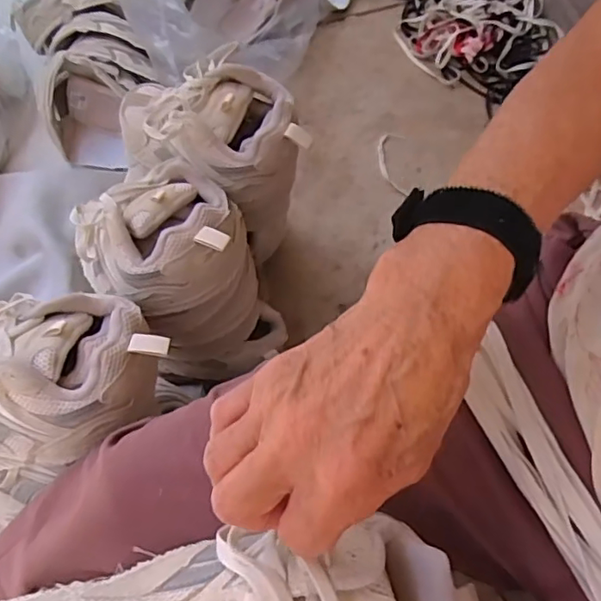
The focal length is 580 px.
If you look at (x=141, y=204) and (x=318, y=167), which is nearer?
(x=141, y=204)

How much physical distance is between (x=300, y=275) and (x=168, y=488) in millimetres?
505

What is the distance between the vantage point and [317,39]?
1.044 m

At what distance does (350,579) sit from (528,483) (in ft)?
0.407

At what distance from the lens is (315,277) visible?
79.9 centimetres

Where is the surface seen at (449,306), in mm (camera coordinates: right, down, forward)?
(60, 3, 235)

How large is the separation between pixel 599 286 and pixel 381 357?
184 mm

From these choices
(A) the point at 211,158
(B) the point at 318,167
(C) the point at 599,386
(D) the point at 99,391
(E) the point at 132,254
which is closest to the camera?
(C) the point at 599,386

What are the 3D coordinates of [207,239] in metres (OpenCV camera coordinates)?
(-0.079, -0.052, 0.496)

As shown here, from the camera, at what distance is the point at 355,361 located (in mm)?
235

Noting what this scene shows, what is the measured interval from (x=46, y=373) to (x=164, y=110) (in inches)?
11.35

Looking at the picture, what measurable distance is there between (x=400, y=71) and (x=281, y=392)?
0.908 metres

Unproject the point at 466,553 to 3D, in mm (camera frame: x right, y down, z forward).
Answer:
(100, 153, 355)

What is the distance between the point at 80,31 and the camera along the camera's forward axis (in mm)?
915

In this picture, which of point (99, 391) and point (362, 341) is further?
point (99, 391)

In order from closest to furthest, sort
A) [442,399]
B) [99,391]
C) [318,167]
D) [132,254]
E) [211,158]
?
[442,399] → [99,391] → [132,254] → [211,158] → [318,167]

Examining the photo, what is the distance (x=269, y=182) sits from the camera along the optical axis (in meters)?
0.589

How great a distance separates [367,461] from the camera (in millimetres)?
218

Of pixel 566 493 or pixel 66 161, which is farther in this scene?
pixel 66 161

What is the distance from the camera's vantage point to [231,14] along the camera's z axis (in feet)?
3.587

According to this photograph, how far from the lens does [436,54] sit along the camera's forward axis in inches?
39.60

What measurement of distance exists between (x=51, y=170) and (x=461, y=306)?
2.801ft

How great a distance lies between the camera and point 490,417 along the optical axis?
346 mm
